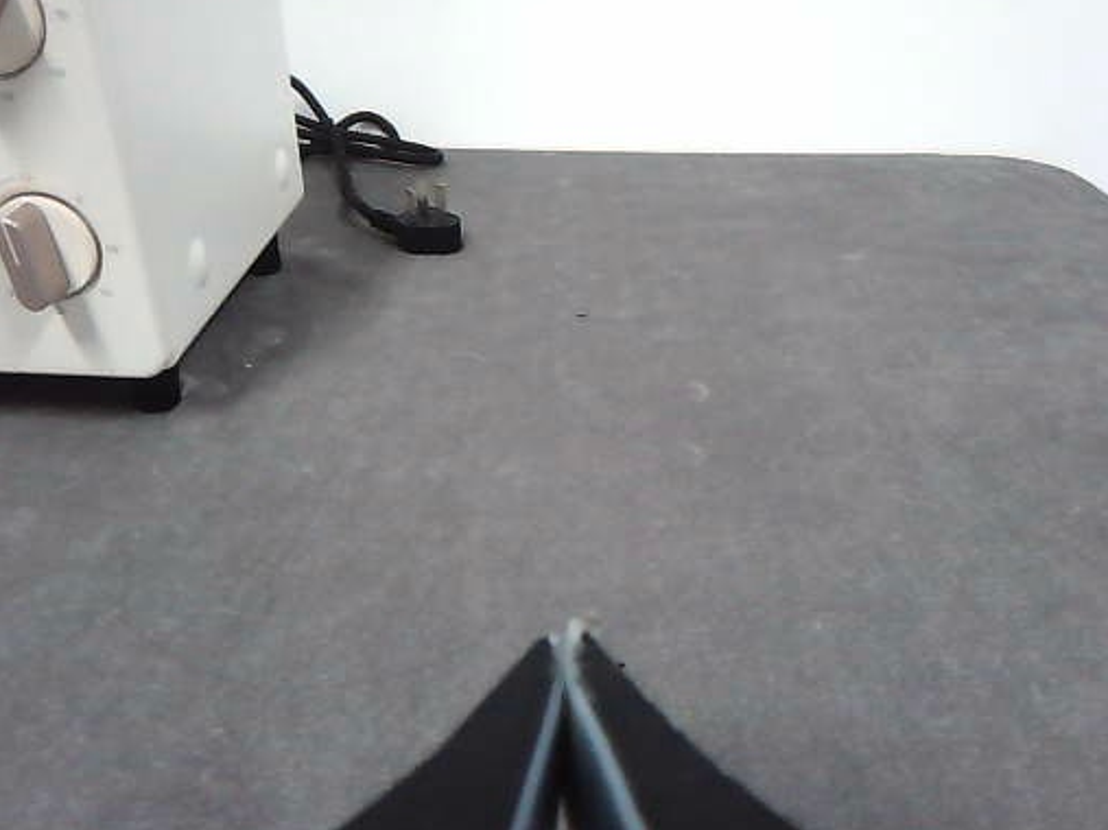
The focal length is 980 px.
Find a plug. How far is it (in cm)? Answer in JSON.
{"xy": [427, 230], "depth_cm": 55.0}
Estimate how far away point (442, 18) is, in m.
0.681
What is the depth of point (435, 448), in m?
0.385
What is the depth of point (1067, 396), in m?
0.437
